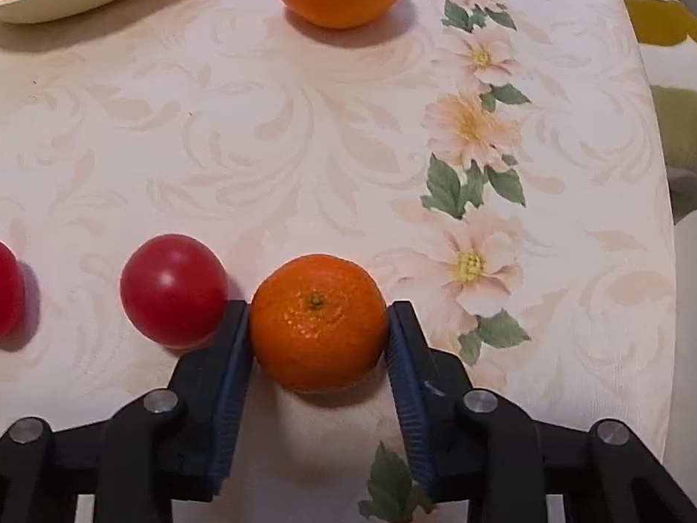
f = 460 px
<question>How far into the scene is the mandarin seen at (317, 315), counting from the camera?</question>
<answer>Depth: 4 inches.</answer>
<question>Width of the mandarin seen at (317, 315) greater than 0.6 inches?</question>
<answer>yes</answer>
